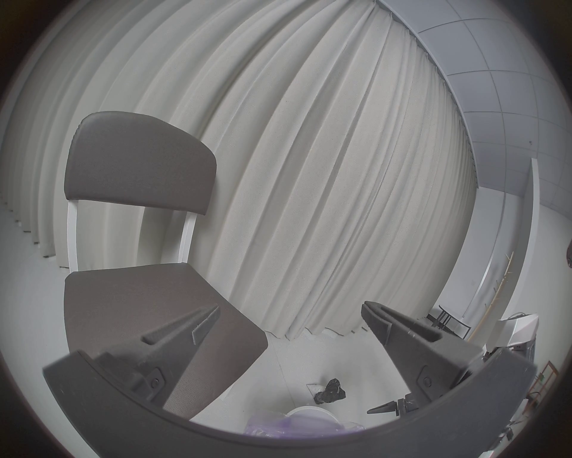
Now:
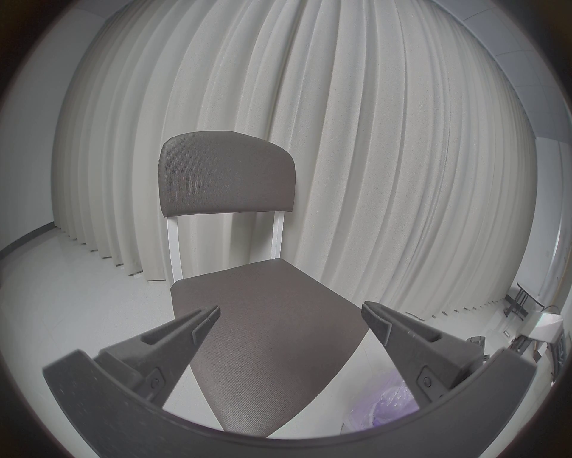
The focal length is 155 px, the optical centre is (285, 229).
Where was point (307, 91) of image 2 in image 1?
[255, 95]
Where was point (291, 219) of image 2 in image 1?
[206, 224]
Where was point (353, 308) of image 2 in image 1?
[251, 327]
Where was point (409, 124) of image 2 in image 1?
[349, 151]
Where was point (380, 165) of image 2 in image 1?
[309, 184]
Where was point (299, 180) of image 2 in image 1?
[221, 183]
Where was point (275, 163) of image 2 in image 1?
[192, 160]
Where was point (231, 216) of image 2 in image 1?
[143, 209]
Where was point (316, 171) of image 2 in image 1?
[244, 177]
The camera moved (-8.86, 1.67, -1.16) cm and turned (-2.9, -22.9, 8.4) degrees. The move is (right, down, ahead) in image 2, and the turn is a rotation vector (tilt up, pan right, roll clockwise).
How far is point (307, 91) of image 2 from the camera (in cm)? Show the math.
In image 1: (255, 95)
Lens distortion: too large to triangulate
Depth: about 47.1 cm
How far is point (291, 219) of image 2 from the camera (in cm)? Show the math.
In image 1: (206, 224)
Lens distortion: too large to triangulate
Depth: about 63.4 cm
